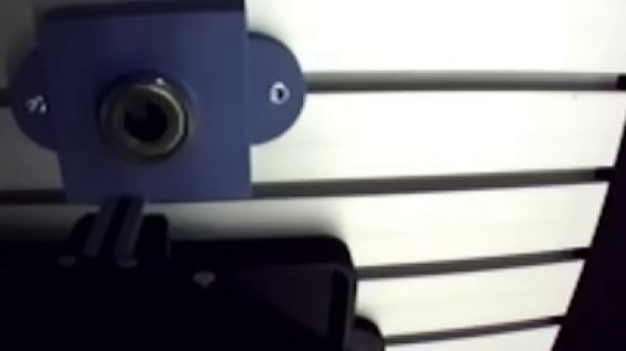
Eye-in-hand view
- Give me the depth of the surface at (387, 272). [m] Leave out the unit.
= 0.300
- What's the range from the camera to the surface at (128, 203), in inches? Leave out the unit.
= 6.5
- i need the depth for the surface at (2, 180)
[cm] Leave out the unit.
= 24.3
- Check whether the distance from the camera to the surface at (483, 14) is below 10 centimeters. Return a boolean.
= false
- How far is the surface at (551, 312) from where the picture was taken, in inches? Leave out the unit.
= 12.9
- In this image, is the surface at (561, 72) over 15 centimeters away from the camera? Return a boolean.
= true
